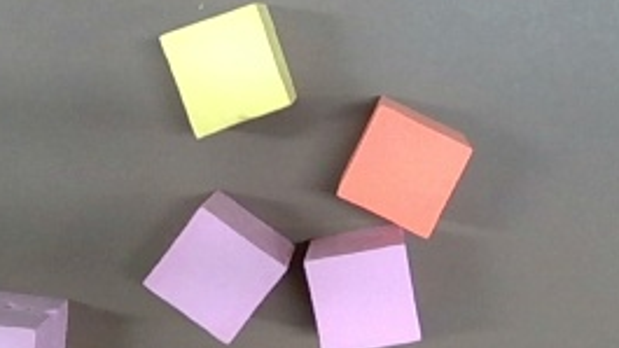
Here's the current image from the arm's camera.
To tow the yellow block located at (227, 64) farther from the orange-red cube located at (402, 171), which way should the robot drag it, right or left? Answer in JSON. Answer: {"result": "left"}
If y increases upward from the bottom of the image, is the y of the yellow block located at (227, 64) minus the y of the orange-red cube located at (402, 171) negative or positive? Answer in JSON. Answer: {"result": "positive"}
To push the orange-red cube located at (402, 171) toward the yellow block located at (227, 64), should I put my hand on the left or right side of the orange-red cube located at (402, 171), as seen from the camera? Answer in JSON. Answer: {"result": "right"}
